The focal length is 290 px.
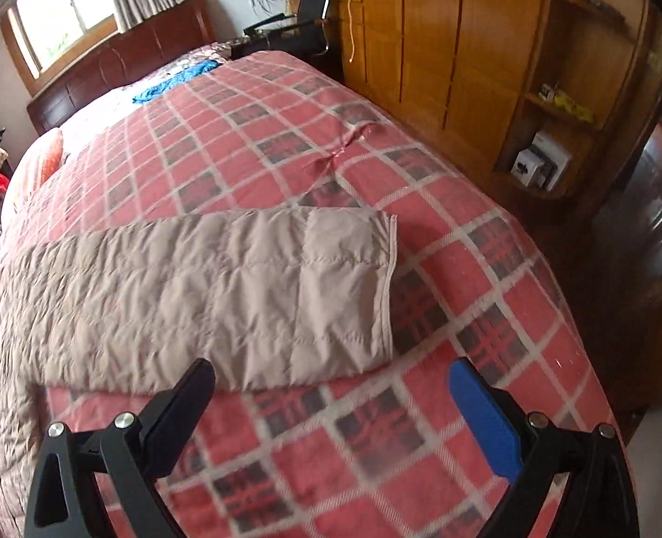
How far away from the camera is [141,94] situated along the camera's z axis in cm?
109.6

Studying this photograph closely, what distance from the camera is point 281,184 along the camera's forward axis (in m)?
0.254

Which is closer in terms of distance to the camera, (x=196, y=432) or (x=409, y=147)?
(x=196, y=432)

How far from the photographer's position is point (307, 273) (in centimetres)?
19.0

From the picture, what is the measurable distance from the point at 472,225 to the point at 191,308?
23.2cm

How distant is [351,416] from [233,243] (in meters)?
0.152

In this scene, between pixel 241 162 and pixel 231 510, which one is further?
pixel 241 162

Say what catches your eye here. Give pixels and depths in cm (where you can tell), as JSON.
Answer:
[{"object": "dark headboard", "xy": [113, 75]}, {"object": "wooden wardrobe", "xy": [447, 62], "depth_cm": 96.7}]

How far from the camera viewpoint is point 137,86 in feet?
4.718

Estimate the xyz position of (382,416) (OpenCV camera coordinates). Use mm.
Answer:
(32, 92, 160)

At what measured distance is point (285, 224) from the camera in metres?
0.213

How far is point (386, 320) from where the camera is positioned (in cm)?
17.2

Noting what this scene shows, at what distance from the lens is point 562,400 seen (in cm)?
14.3

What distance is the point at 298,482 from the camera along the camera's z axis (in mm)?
143

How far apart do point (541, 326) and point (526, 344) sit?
0.022m

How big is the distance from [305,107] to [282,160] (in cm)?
10.8

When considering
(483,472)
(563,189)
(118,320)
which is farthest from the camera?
(563,189)

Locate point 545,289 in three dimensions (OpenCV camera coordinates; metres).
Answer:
(0.175, 0.014, 0.185)
